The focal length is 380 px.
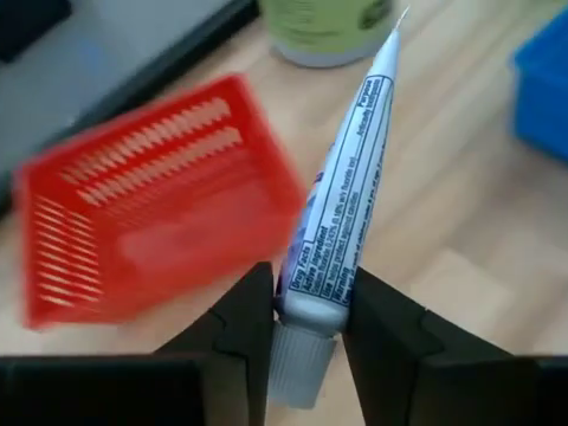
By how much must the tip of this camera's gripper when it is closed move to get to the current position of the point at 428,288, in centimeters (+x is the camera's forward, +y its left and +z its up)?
(10.4, -7.4, -2.2)

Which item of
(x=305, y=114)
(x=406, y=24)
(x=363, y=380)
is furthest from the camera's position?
(x=406, y=24)

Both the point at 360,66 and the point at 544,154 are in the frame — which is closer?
the point at 544,154

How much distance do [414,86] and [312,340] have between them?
247mm

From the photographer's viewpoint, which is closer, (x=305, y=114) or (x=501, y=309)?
(x=501, y=309)

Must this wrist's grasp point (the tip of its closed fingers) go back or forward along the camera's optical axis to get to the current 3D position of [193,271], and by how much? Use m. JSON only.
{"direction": "forward", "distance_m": 0.105}

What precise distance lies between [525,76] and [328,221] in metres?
0.180

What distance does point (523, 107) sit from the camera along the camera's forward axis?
0.223 meters

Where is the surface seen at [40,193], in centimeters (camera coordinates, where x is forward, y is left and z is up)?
(23.1, 15.1, 1.2)

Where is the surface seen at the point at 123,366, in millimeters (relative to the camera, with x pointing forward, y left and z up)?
(34, 15, -14)

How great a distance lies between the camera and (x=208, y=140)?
27.1 cm

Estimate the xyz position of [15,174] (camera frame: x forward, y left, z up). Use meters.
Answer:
(0.289, 0.208, 0.030)

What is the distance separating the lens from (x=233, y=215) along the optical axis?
0.833ft

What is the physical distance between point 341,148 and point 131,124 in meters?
0.180

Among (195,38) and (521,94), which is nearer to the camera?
(521,94)

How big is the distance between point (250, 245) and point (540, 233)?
0.535ft

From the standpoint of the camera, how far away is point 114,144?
0.240 metres

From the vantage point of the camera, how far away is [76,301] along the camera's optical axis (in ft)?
0.709

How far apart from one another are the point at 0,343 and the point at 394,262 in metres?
0.255

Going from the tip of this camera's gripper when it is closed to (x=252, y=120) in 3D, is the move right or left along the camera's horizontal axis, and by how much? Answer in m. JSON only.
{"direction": "left", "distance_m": 0.026}

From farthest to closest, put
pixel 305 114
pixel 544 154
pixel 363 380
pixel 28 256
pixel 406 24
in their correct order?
pixel 406 24 > pixel 305 114 > pixel 544 154 > pixel 28 256 > pixel 363 380

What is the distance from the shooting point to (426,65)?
0.291 meters

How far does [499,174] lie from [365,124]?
18.0 centimetres

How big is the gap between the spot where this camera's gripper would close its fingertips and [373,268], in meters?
0.124

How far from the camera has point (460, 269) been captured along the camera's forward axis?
0.709ft

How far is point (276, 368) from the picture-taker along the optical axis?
88 mm

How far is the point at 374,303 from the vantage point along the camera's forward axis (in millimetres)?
78
